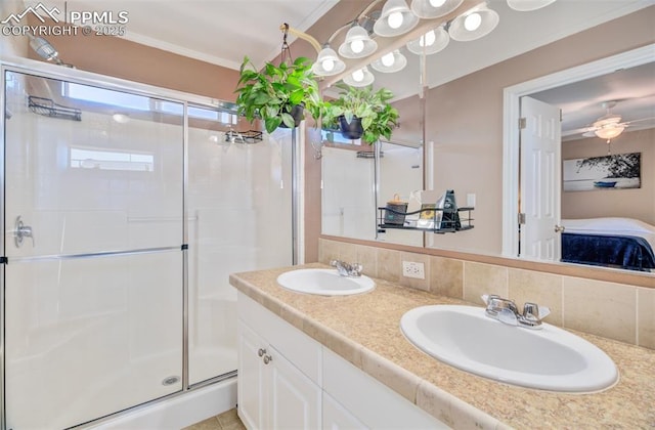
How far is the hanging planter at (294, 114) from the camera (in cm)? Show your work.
Endpoints: (282, 110), (303, 110)
Real size: about 12.1 cm
Apparent size = 303 - 282 = 21 px
Focal length: about 290 px
Depth = focal length * real size / apparent size = 290 * 12.1 / 21 = 167.1 cm
